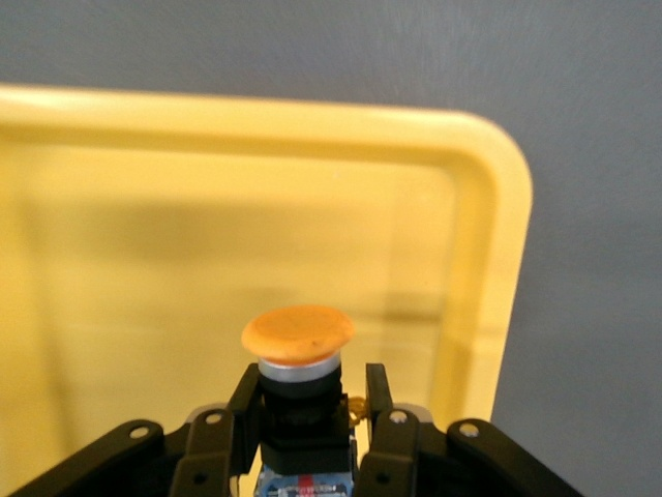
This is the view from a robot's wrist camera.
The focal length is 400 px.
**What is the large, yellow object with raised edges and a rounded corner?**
A plastic bin or tray

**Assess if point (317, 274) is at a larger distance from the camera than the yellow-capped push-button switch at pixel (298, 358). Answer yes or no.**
Yes

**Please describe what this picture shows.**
A black robotic gripper holds a push-button component with an orange cap above a yellow plastic container, which rests on a plain grey surface.

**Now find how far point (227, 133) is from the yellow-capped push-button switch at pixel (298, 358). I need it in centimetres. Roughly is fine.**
About 10 cm

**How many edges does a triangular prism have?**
A triangular prism has nine edges.

